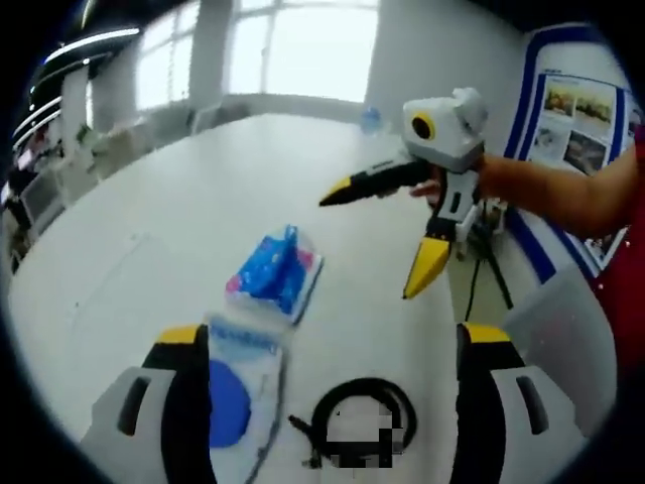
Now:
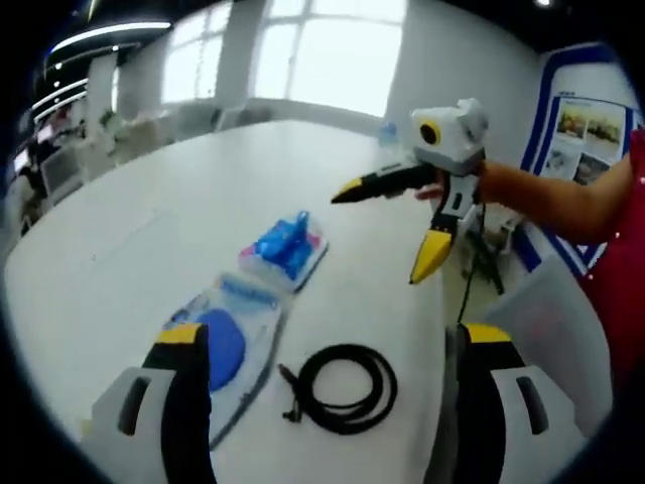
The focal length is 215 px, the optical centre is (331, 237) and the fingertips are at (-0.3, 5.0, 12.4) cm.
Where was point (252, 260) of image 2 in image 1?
[240, 296]
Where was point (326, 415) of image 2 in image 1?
[346, 456]
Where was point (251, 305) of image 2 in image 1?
[248, 351]
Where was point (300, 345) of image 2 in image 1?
[308, 387]
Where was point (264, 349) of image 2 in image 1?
[270, 402]
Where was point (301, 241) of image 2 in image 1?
[293, 262]
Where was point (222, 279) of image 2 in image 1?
[210, 323]
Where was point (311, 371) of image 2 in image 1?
[324, 412]
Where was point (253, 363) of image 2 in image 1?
[261, 418]
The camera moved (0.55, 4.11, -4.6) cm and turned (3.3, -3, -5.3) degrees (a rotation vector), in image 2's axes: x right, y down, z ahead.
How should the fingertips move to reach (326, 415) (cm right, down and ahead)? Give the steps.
Match in image 1: (346, 456)
Lens distortion: too large to triangulate
Estimated depth: about 14.9 cm
Right of the camera: about -0.4 cm
Down from the camera: about 16.6 cm
Offset = (right, down, depth) - fingertips = (-0.4, 16.6, 14.9) - (-0.3, 5.0, 12.4) = (-0.1, 11.6, 2.5) cm
Is that point where the fingertips would close? no
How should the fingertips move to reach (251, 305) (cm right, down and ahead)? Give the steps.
Match in image 1: (248, 351)
Lens distortion: too large to triangulate
Estimated depth: about 23.4 cm
Right of the camera: about -9.5 cm
Down from the camera: about 8.1 cm
Offset = (right, down, depth) - fingertips = (-9.5, 8.1, 23.4) - (-0.3, 5.0, 12.4) = (-9.2, 3.1, 11.0) cm
Is that point where the fingertips would close? no
